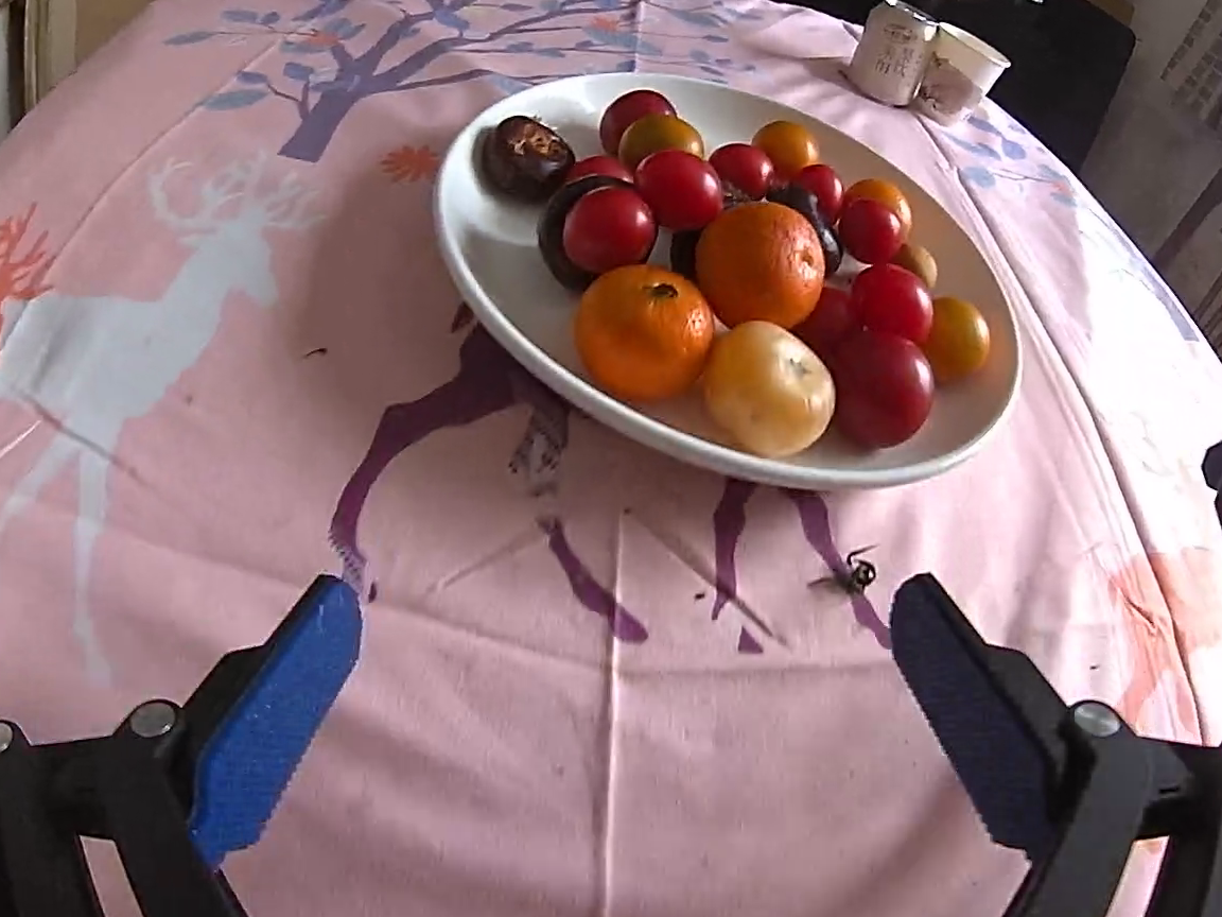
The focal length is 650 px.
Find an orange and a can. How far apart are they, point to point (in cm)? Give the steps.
Orange: pixel (642, 323), depth ≈ 19.3 cm
Can: pixel (889, 59), depth ≈ 47.6 cm
Offset in the image plane ≈ 35.3 cm
Depth offset = 47.6 − 19.3 = 28.3 cm
Distance = √(offset in the image plane² + depth offset²) = √(35.3² + 28.3²) = 45.2 cm
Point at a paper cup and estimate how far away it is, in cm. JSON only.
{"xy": [960, 73], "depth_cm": 47.0}
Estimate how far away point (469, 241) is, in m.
0.23
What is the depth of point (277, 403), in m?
0.20
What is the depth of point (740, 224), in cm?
20.6
